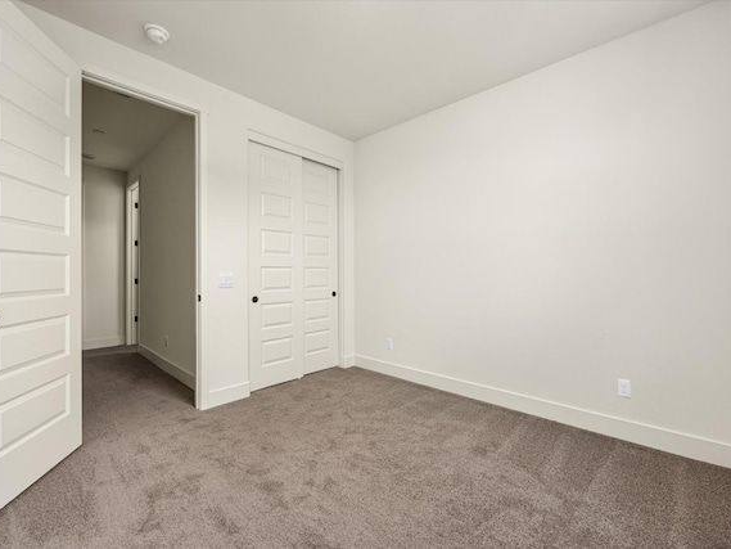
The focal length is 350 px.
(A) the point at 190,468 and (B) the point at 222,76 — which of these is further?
(B) the point at 222,76

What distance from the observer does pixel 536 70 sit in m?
2.74

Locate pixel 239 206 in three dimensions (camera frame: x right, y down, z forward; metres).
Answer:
(-1.15, -0.63, 3.21)

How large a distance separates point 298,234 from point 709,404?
3563 mm

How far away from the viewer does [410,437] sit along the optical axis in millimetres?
2401

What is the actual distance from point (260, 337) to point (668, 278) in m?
3.31

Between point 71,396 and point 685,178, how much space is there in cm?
408

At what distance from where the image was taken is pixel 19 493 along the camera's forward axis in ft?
5.98

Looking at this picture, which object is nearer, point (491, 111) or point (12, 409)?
point (12, 409)

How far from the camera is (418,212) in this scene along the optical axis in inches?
142

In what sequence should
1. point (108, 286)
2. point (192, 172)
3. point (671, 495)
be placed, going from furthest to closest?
1. point (108, 286)
2. point (192, 172)
3. point (671, 495)

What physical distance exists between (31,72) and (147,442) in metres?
2.30

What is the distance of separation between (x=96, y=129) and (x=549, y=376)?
5.27 meters

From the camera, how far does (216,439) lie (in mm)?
2412

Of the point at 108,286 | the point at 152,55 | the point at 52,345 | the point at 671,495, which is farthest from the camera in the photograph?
the point at 108,286

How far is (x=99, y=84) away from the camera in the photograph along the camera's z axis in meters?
2.49

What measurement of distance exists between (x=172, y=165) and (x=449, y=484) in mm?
4119

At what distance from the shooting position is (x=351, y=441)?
2.35m

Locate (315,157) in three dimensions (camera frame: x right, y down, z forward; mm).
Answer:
(-561, -1325, 3931)

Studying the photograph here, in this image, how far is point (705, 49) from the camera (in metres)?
2.04

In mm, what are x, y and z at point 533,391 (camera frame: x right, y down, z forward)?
(1372, 949, 2776)

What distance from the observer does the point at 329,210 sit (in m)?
4.19

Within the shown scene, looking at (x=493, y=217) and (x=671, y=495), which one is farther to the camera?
(x=493, y=217)
